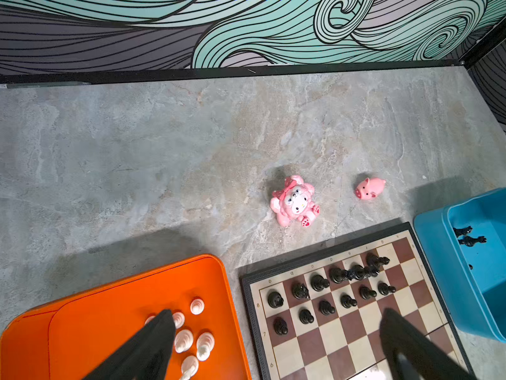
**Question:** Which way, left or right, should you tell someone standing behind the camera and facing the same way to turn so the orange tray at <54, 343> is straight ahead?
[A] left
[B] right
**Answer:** [A] left

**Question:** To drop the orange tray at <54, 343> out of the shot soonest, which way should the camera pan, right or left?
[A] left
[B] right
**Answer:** [B] right

